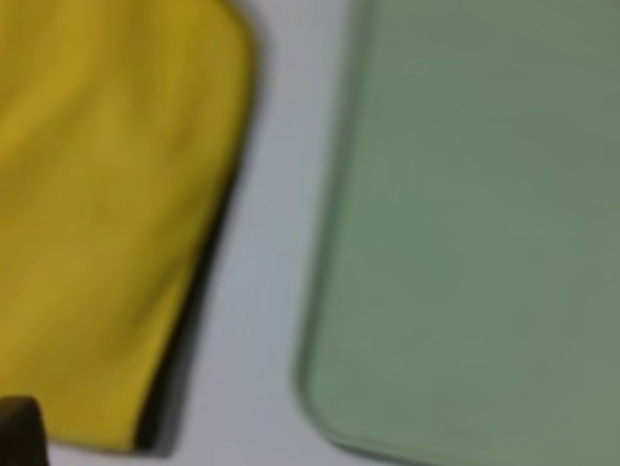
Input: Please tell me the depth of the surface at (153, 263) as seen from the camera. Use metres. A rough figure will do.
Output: 0.42 meters
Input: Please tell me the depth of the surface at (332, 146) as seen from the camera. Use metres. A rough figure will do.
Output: 0.46 meters
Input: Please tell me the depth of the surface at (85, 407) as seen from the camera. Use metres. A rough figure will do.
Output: 0.40 meters
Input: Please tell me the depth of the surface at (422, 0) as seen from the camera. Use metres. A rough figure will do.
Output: 0.50 meters
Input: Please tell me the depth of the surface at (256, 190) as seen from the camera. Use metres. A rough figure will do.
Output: 0.45 meters
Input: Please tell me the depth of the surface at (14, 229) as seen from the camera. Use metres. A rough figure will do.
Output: 0.43 meters
